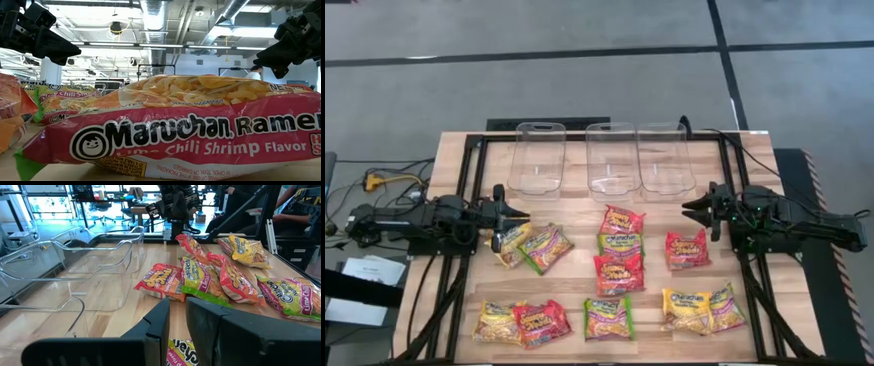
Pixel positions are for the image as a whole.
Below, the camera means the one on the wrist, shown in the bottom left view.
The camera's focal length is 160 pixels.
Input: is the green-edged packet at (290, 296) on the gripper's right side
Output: Yes
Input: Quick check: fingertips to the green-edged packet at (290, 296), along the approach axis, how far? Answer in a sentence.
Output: The green-edged packet at (290, 296) lies ahead of the gripper tips, along the gripper axis, by 8.0 in.
